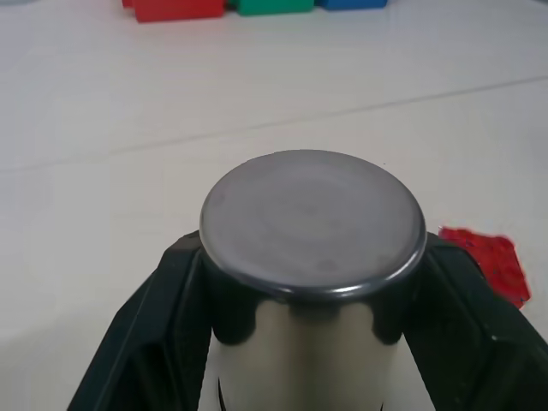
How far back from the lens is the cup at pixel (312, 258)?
Roughly 2.5in.
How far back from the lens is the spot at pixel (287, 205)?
Roughly 2.9in.
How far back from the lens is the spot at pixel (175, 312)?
Roughly 2.4in.
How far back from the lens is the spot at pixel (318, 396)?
Roughly 3.0in.
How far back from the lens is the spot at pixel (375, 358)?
Roughly 2.9in.
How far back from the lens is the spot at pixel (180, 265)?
Roughly 2.8in.
